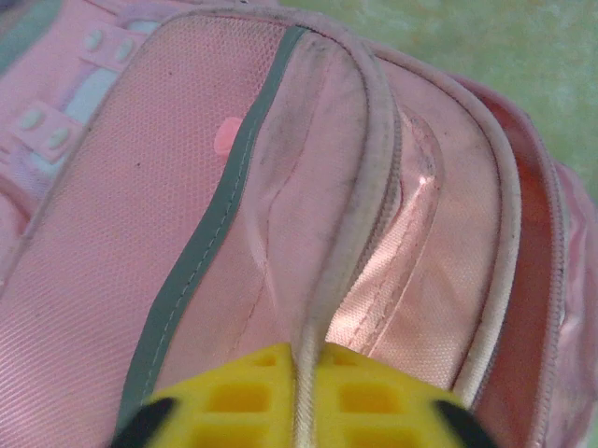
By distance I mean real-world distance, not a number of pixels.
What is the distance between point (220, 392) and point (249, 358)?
0.012 meters

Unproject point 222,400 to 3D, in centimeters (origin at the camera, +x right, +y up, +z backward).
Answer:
(-1.5, -3.4, -7.0)

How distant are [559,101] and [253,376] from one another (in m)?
0.436

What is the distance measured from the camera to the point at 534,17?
38.8 centimetres

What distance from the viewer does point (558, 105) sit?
0.371 metres

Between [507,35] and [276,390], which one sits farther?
[507,35]

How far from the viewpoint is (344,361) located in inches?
3.12

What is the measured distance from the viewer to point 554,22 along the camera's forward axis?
0.390 m

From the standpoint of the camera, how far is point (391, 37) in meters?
0.358

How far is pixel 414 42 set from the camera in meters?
0.361

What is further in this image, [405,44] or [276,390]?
[405,44]

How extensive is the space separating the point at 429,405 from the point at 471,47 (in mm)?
403

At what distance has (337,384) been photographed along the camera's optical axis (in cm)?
7.0

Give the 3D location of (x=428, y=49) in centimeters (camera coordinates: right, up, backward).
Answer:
(12.8, 17.3, -36.1)

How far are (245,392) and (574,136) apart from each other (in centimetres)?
43.0

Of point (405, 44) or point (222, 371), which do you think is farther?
point (405, 44)

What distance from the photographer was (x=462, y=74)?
36.2cm

